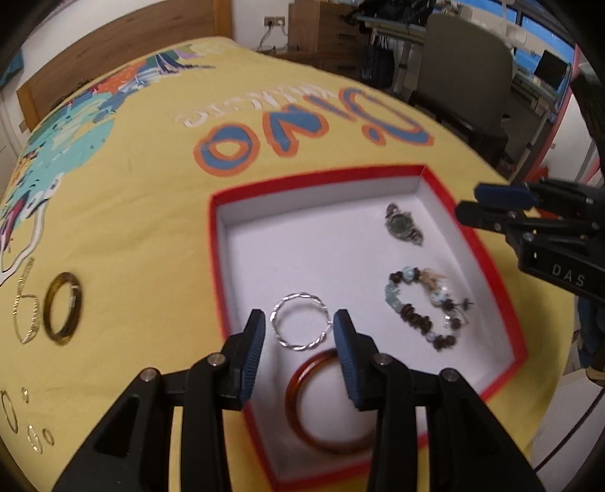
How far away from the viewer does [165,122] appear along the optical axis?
12.24 inches

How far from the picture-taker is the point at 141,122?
328 millimetres

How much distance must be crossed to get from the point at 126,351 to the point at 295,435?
137mm

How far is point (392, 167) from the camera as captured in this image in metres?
0.193

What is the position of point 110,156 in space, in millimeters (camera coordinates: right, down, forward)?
(-313, -164, 264)

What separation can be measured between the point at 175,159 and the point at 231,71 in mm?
519

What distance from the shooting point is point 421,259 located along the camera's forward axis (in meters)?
0.185

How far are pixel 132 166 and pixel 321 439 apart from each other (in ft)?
1.185

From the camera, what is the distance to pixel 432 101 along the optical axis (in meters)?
0.707

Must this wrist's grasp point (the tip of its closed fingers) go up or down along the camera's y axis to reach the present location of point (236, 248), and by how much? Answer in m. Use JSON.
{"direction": "up", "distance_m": 0.040}

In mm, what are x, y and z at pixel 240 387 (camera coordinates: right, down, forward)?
(-20, 46, 69)

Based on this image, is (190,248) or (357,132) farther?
(357,132)

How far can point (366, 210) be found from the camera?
0.685 ft

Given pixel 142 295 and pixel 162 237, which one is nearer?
pixel 142 295

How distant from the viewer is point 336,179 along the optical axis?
0.189 m

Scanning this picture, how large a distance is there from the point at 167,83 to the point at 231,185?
678 mm

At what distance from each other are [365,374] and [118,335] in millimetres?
182

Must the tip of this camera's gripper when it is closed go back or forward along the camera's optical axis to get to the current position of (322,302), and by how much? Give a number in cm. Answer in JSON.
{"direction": "forward", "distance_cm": 3.5}

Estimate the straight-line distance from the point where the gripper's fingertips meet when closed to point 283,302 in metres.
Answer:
0.036

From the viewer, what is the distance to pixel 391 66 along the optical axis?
1.146m

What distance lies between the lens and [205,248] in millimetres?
178

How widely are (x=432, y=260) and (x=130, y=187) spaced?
0.334 meters

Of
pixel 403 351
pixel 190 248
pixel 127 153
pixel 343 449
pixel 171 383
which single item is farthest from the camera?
pixel 127 153

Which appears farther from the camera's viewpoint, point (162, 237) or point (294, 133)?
point (294, 133)

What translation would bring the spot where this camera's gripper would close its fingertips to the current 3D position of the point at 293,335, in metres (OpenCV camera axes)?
(-0.004, 0.020, 0.022)

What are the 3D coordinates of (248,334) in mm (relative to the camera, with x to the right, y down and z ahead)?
(-22, 35, 97)

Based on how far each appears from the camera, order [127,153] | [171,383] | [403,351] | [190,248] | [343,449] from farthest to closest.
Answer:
1. [127,153]
2. [190,248]
3. [403,351]
4. [343,449]
5. [171,383]
